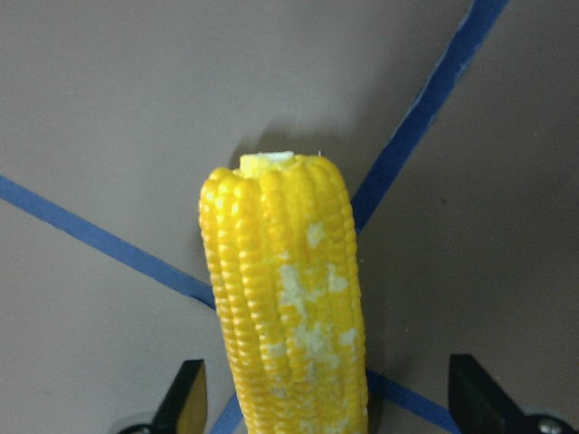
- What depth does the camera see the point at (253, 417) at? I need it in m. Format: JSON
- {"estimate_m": 0.148}
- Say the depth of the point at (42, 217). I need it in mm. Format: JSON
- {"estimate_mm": 181}
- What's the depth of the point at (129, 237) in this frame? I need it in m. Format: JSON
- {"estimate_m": 0.180}
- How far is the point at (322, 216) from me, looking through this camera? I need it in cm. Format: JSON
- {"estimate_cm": 12.6}
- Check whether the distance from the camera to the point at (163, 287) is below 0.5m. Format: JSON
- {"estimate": true}
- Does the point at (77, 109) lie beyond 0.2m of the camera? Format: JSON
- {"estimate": false}
